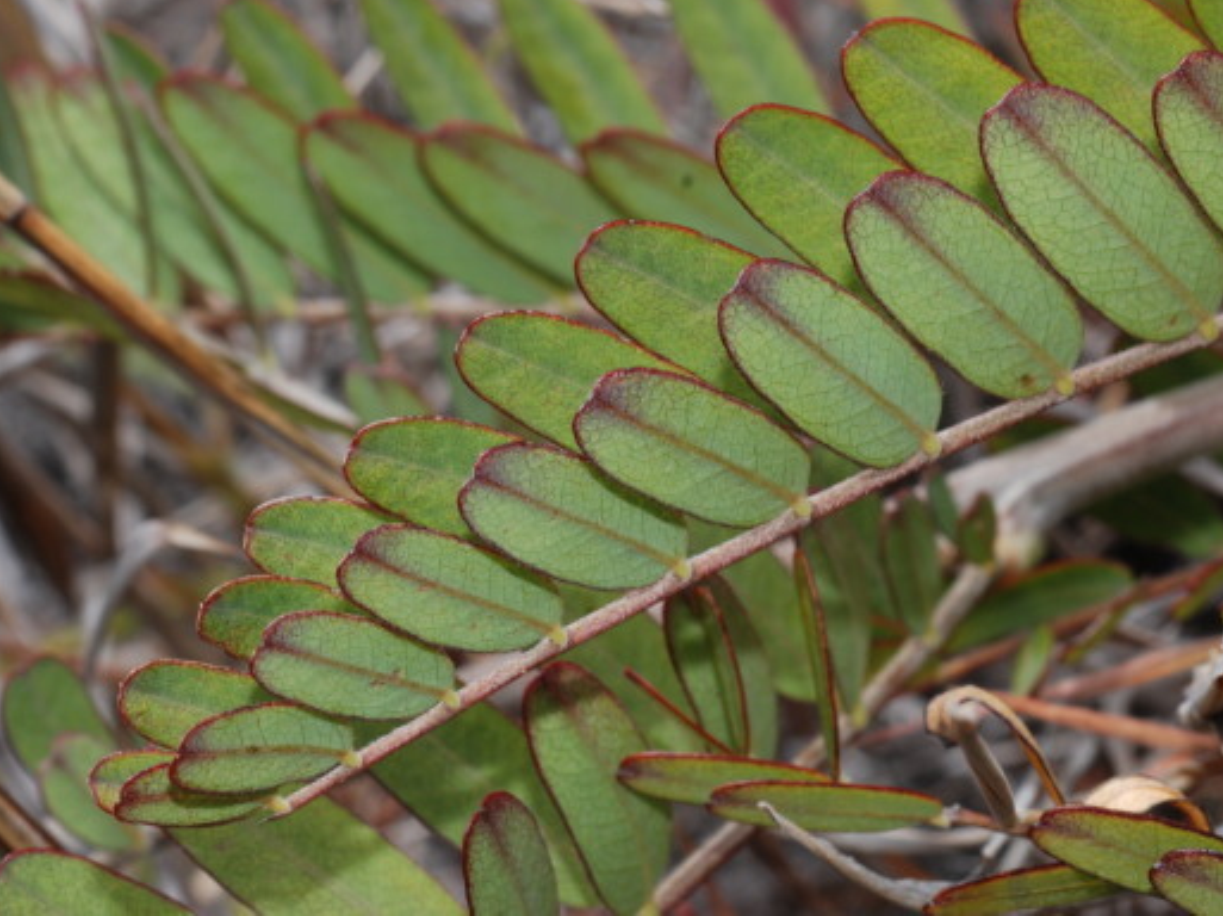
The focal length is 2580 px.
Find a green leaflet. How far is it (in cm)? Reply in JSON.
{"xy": [272, 182], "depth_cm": 17.8}
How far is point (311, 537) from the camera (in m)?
0.130
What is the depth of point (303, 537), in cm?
13.0
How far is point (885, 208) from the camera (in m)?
0.129
